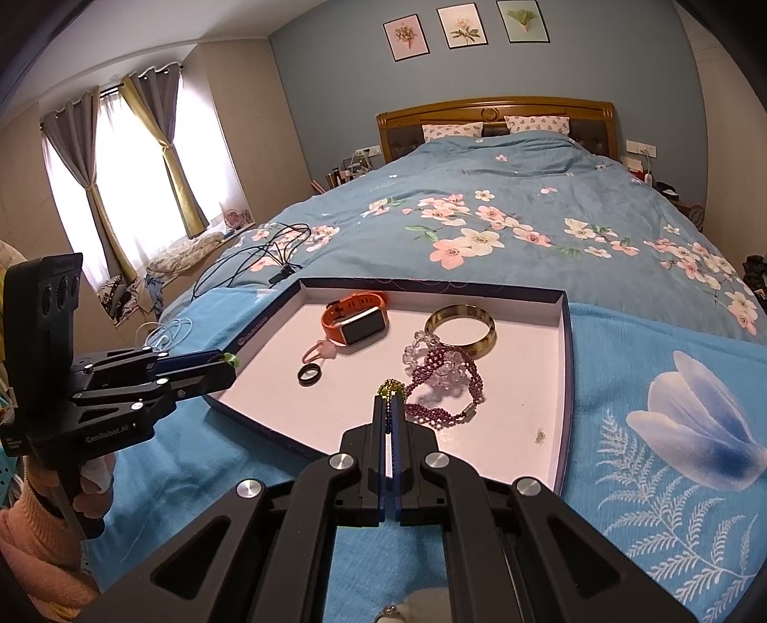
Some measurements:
Measured across, the orange watch @ (353, 318) comes to 6.2 centimetres.
A straight line from the orange watch @ (353, 318) to the tray @ (517, 433) would be 16.9 centimetres long.
The depth of the orange watch @ (353, 318) is 26.6 centimetres.
